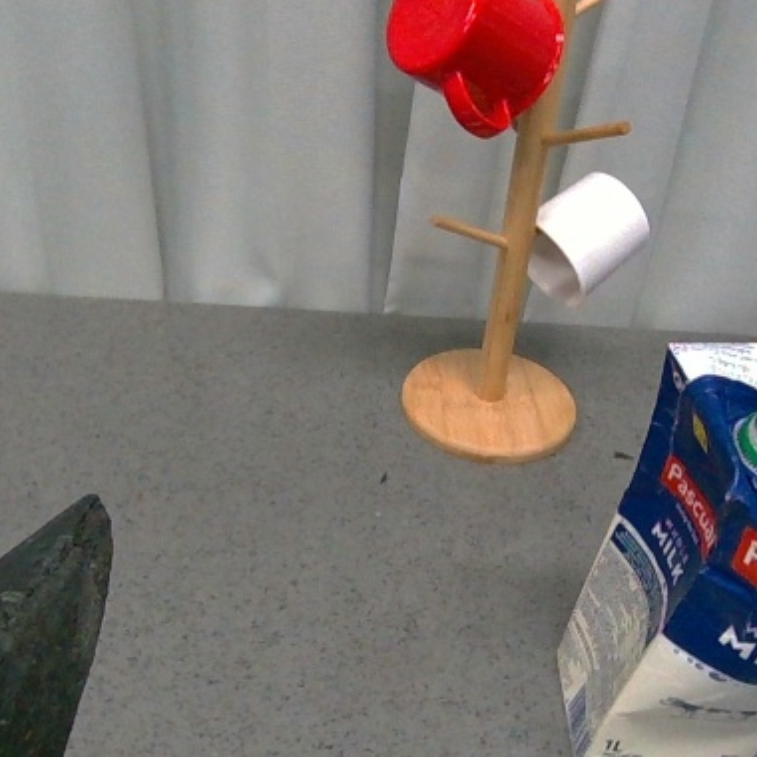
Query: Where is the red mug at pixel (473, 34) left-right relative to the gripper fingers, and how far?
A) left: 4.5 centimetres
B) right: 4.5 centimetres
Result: B) right: 4.5 centimetres
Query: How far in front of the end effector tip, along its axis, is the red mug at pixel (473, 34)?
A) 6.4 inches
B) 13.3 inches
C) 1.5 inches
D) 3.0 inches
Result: B) 13.3 inches
